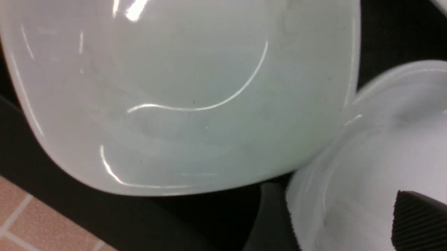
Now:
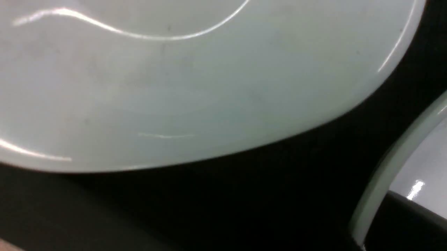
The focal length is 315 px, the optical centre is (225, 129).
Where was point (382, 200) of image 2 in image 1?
on the gripper
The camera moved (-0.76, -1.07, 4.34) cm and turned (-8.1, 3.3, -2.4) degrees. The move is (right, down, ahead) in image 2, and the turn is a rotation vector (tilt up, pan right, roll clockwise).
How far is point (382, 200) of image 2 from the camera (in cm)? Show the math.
Match in image 1: it moves with the camera, so can't triangulate
Depth by eye ~ 10.2 cm
